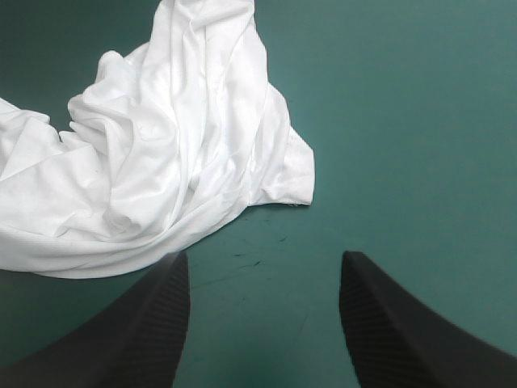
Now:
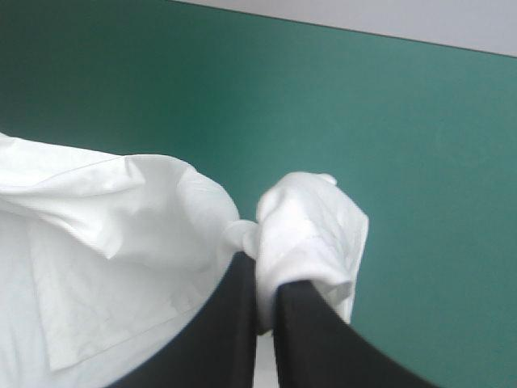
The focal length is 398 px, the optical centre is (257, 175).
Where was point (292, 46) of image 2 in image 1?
out of view
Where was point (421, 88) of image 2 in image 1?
out of view
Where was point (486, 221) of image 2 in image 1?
[451, 15]
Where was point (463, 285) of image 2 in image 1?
[433, 56]
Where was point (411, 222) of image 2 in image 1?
[389, 15]
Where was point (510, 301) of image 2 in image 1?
[472, 66]
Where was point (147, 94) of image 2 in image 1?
out of view
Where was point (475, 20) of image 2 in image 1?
out of view
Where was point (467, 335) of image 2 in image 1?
[437, 88]
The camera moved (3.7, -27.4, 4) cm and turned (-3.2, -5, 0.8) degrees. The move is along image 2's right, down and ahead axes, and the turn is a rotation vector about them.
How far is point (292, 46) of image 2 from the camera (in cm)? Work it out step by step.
Same point in image 1: out of view, so can't triangulate
Estimated depth ≈ 51.8 cm
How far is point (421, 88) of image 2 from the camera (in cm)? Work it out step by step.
Same point in image 1: out of view, so can't triangulate
Estimated depth ≈ 48.4 cm
